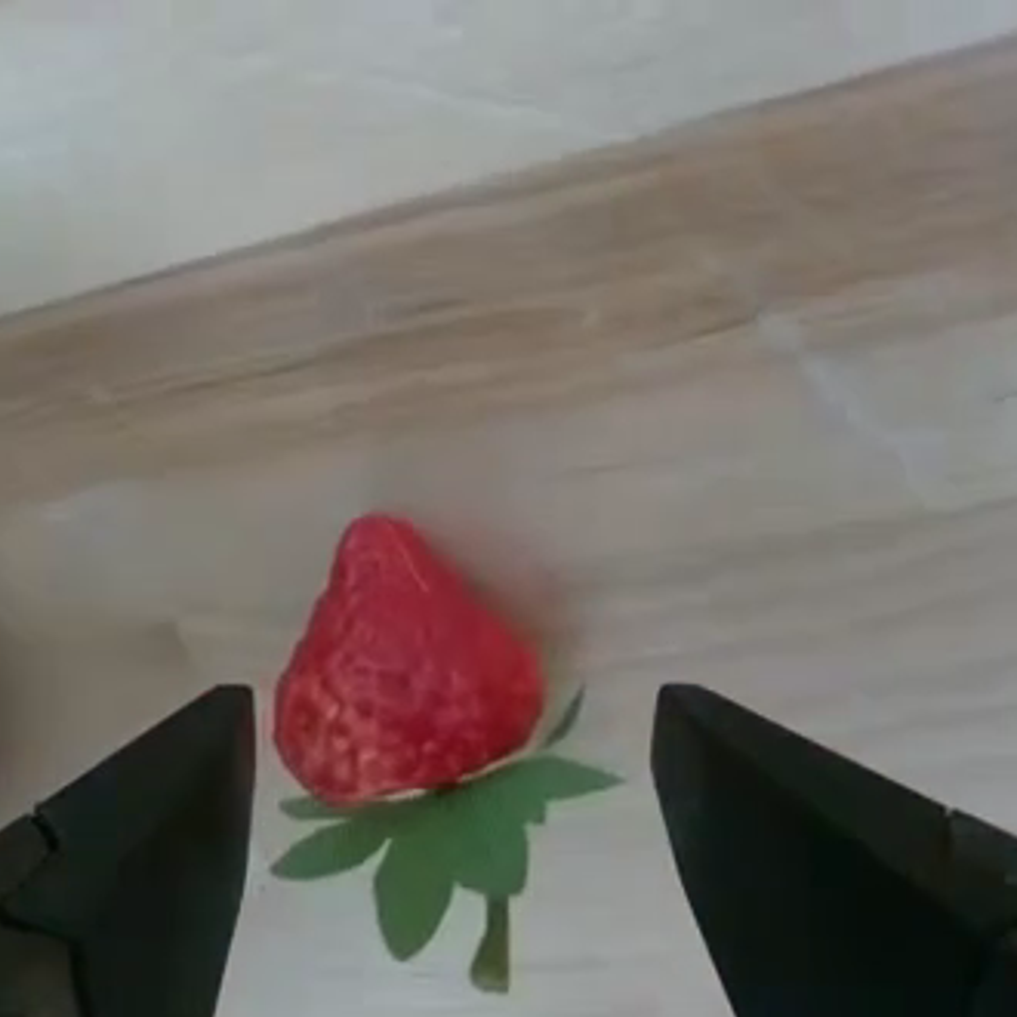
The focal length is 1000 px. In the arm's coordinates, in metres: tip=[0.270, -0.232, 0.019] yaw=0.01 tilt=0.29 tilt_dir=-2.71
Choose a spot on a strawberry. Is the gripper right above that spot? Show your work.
Strawberry: pixel (402, 676)
Spot straight below the gripper: (469, 719)
Offset right in the image ≈ -0.007 m
Offset up in the image ≈ 0.004 m
Image right, in the arm's axes = (cos(yaw), sin(yaw)) = (cos(0.01), sin(0.01)) = (1.000, 0.010)
Image up, in the arm's axes = (-sin(yaw), cos(yaw)) = (-0.010, 1.000)
Move = offset right × image right + offset up × image up = -0.007 × (1.000, 0.010) + 0.004 × (-0.010, 1.000) = (-0.007, 0.004) m
Target = tip + move = (0.270, -0.232) + (-0.007, 0.004) = (0.263, -0.228) m
Distance to move = √((-0.007)² + 0.004²) = 0.008 m
Lined up (within 0.02 m)? 0.008 < 0.02, so yes
